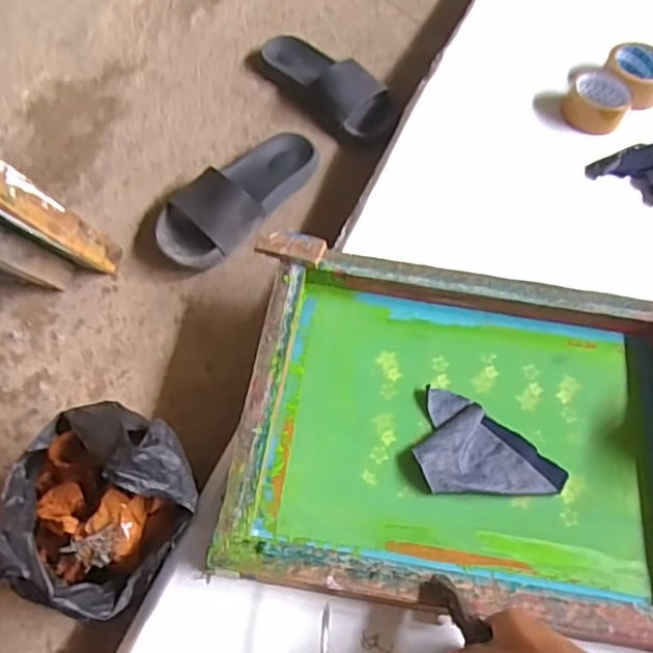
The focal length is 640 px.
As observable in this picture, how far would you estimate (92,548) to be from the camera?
0.56 m

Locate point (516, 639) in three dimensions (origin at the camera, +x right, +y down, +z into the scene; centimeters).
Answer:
(13.3, 21.9, 44.5)

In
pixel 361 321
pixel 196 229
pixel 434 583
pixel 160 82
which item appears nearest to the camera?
pixel 434 583

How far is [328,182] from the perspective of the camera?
0.88m

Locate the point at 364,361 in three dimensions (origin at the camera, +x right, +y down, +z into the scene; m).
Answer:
(0.041, 0.038, 0.695)

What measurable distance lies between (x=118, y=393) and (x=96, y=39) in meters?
0.63

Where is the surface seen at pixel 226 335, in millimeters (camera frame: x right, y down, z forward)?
(-124, 11, 787)

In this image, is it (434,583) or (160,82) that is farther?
(160,82)

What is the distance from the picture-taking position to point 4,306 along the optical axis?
79.9cm

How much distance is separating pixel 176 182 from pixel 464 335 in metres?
0.46

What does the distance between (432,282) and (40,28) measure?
31.72 inches

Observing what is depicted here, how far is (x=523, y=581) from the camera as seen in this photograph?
56.8cm

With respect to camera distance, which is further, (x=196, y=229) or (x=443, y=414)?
(x=196, y=229)

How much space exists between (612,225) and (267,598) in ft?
2.05

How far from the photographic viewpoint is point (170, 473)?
1.768 feet

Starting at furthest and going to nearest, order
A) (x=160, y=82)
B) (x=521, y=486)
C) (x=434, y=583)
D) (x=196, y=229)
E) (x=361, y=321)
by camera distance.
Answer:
(x=160, y=82), (x=196, y=229), (x=361, y=321), (x=521, y=486), (x=434, y=583)

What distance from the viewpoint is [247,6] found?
1082mm

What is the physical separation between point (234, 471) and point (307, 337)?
18.0 centimetres

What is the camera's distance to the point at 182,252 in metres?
0.80

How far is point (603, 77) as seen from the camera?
2.857 feet

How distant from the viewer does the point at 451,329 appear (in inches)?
28.31

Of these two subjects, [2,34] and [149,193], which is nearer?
[149,193]

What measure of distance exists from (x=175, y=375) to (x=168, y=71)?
535 mm
